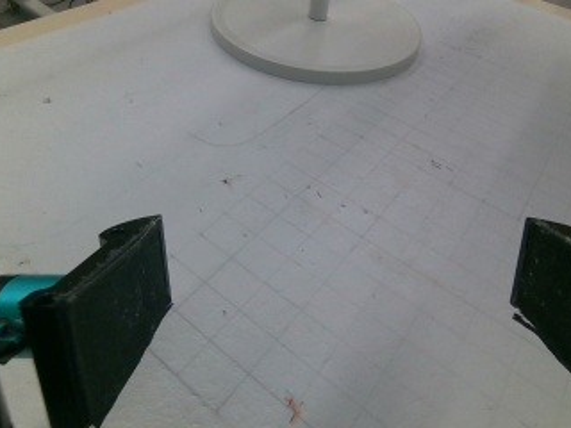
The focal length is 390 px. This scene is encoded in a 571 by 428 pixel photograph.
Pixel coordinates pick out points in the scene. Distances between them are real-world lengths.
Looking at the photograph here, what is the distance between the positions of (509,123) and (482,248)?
14.4cm

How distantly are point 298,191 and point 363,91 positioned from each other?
13.1 cm

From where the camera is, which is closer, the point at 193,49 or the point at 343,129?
the point at 343,129

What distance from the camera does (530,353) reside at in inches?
7.23

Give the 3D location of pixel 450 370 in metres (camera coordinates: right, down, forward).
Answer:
(0.077, 0.073, 0.177)

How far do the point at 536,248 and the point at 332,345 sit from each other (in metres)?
0.123

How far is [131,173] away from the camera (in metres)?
0.245

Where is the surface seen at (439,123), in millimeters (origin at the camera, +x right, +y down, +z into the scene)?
(122, -71, 301)

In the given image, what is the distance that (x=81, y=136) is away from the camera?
0.264 metres

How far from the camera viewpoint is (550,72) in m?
0.370

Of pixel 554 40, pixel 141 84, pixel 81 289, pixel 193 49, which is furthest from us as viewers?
pixel 554 40

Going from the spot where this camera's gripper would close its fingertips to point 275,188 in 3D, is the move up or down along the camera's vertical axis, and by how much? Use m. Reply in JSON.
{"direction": "up", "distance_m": 0.024}

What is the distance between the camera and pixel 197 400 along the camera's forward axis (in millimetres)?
163

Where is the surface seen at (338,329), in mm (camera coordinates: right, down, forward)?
(26, 56, 187)

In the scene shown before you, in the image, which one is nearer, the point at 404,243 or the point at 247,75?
the point at 404,243

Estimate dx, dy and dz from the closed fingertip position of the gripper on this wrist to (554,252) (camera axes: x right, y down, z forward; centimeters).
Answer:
(3.6, 0.0, -4.3)

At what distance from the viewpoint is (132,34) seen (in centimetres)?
35.7

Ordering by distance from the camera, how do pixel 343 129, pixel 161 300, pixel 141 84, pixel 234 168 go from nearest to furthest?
pixel 161 300, pixel 234 168, pixel 343 129, pixel 141 84

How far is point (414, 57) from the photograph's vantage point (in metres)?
0.359

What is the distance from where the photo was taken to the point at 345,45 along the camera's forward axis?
13.84 inches

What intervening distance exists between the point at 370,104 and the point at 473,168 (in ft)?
0.314

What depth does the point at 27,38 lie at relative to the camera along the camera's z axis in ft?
1.120

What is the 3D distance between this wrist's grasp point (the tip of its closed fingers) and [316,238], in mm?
108

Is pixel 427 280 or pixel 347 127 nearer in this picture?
pixel 427 280

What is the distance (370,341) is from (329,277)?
0.039 m

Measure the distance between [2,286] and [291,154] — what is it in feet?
0.678

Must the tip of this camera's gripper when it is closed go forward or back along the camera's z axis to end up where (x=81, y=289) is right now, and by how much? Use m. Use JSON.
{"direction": "back", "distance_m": 0.048}
